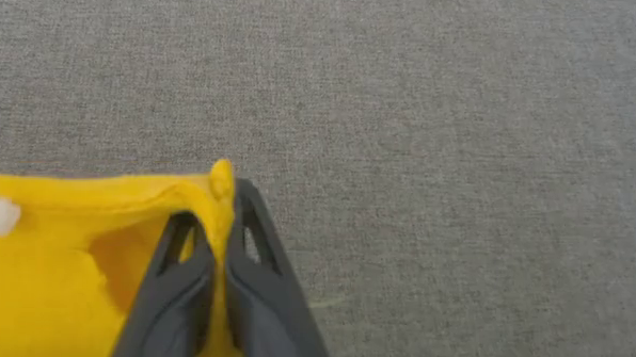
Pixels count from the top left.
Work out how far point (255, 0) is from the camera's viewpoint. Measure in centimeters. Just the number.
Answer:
23.6
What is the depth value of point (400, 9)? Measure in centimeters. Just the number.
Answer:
25.0
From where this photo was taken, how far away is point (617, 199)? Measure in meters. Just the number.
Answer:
0.226
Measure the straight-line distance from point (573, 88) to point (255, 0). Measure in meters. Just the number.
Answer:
0.146
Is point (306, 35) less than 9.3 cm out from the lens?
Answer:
Nope
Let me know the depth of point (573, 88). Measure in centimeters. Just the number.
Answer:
24.9
